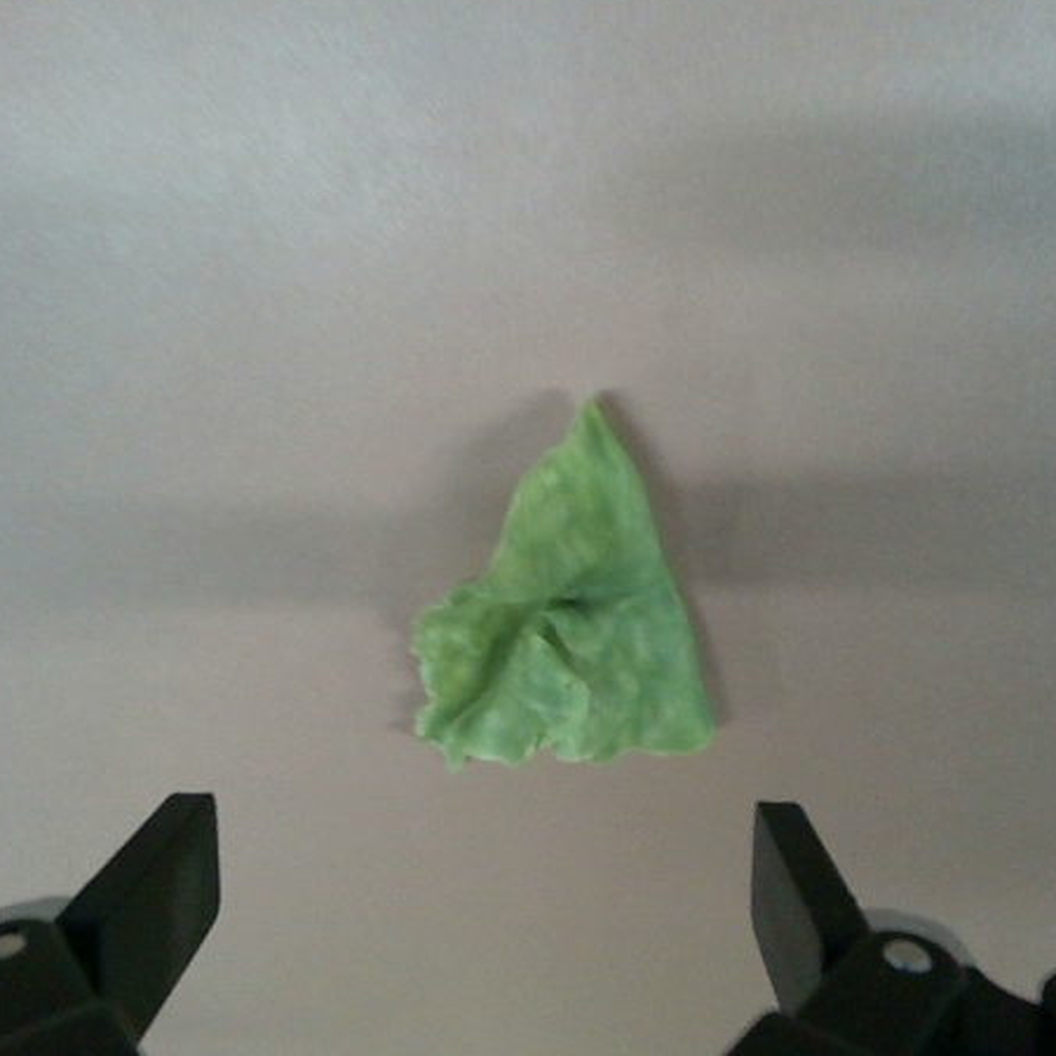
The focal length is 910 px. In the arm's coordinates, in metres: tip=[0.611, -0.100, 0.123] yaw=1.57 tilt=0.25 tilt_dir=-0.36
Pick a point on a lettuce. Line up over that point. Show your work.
Lettuce: pixel (569, 630)
Spot straight below the gripper: (544, 583)
Error right in the picture ≈ 0.007 m
Error up in the picture ≈ -0.014 m
Picture right, in the arm's axes = (cos(yaw), sin(yaw)) = (cos(1.57), sin(1.57)) = (0.001, 1.000)
Picture up, in the arm's axes = (-sin(yaw), cos(yaw)) = (-1.000, 0.001)
Move = error right × picture right + error up × picture up = 0.007 × (0.001, 1.000) + (-0.014) × (-1.000, 0.001) = (0.014, 0.007) m
Target = tip + move = (0.611, -0.100) + (0.014, 0.007) = (0.625, -0.093) m
Length of the move = √(0.014² + 0.007²) = 0.016 m
Lined up before moving (within 0.02 m)? 0.016 < 0.02, so yes
